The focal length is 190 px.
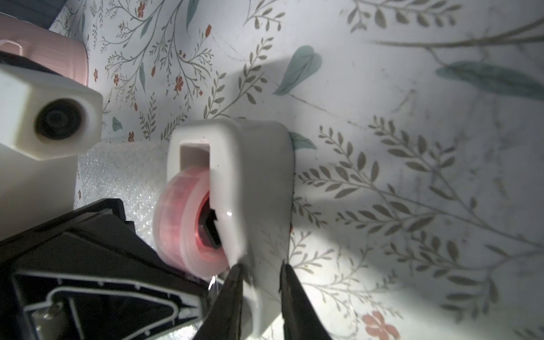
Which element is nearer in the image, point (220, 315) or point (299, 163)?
point (220, 315)

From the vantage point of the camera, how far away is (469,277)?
77mm

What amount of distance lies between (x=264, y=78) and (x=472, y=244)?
0.128 metres

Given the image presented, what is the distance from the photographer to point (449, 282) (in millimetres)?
81

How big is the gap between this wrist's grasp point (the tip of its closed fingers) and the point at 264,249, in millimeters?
12

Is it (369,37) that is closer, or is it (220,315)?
(220,315)

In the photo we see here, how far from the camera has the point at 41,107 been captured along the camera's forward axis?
72 mm

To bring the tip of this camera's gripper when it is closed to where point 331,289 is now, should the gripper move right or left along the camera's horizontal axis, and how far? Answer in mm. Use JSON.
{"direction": "right", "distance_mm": 38}

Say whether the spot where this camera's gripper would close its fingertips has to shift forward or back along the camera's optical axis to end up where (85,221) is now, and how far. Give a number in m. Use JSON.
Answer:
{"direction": "forward", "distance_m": 0.019}

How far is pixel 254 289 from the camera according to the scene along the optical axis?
0.304 feet

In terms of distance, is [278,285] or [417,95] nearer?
[417,95]

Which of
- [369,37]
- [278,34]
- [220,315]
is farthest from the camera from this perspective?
[278,34]

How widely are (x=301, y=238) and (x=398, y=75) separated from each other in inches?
3.67

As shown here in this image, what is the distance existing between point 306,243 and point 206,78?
0.453 feet

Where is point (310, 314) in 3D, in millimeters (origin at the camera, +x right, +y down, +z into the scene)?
(15, 46, 63)

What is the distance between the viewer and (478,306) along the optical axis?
7.7cm

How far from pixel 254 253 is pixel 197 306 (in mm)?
38

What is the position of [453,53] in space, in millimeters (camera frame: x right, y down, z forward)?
(77, -42, 77)

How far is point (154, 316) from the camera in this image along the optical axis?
9.4cm

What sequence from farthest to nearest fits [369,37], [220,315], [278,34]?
[278,34] > [369,37] > [220,315]

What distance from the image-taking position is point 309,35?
0.356 feet

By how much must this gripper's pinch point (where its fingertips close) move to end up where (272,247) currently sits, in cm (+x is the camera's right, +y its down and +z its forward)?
(0.4, -1.0, 0.8)

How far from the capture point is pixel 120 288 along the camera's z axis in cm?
8.9

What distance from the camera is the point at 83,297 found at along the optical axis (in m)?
0.085

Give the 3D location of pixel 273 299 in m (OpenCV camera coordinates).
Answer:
(0.005, 0.069, 0.107)

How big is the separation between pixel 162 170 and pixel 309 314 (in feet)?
0.606
